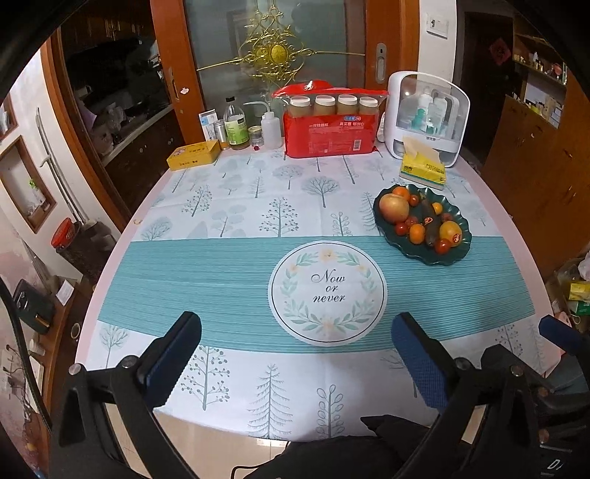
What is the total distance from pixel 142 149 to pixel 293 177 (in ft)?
4.874

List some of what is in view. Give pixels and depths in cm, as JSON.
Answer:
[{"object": "apple", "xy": [394, 207], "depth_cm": 41.3}, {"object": "stickered yellow fruit", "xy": [450, 233], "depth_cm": 37.4}, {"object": "white storage box", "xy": [427, 114], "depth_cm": 53.6}, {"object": "dark green scalloped plate", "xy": [453, 258], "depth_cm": 36.2}, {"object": "yellow tissue pack", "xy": [422, 168], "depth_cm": 51.4}, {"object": "yellow tin", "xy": [194, 155], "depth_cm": 66.5}]

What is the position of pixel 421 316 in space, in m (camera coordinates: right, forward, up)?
(0.213, 0.325, -0.111)

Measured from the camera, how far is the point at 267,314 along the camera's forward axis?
13.95 inches

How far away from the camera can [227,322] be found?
0.348 meters

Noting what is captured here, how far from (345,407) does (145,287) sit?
0.433 metres

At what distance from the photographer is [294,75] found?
61.3 centimetres

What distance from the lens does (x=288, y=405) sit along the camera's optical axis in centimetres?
26.2

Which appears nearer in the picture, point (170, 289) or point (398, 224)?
point (170, 289)

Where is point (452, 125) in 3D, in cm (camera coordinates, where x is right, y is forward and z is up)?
(49.0, 49.2, 38.4)

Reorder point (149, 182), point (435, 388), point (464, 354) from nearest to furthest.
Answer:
point (435, 388), point (464, 354), point (149, 182)

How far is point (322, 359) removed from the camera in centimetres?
30.3

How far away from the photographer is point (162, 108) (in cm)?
161.3

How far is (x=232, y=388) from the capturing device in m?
0.281

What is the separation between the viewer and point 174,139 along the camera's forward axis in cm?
175.9

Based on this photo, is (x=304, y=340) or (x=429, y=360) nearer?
(x=429, y=360)

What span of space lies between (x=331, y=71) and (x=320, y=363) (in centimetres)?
85.9

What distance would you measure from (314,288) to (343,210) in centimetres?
20.8
